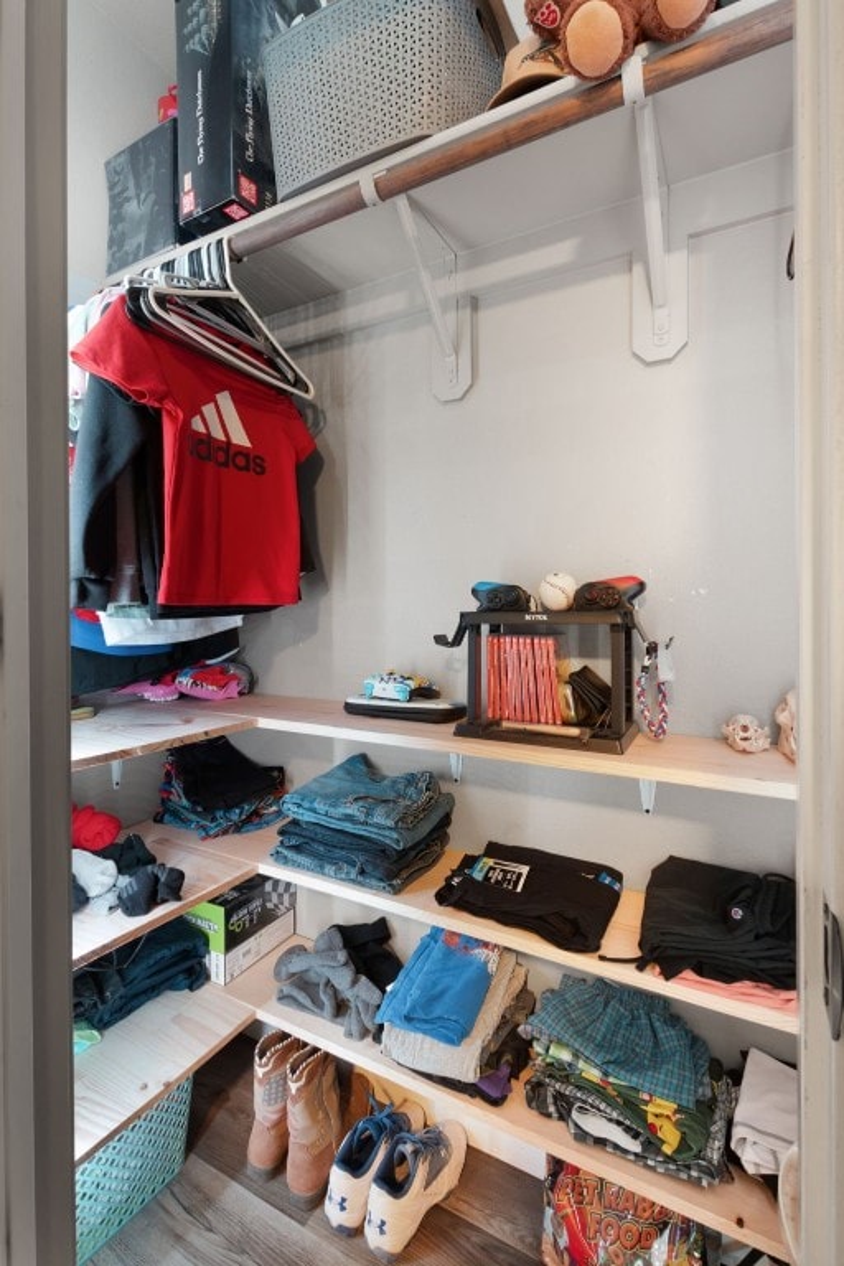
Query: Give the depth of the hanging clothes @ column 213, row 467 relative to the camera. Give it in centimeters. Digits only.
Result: 90.8
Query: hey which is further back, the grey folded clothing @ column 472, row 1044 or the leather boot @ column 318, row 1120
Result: leather boot
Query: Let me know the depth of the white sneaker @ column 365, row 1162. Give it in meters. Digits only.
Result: 0.941
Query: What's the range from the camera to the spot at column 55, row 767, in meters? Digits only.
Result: 0.416
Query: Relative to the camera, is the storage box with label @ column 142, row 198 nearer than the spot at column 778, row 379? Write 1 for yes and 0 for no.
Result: 0
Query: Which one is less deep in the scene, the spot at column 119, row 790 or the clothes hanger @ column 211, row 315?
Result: clothes hanger @ column 211, row 315
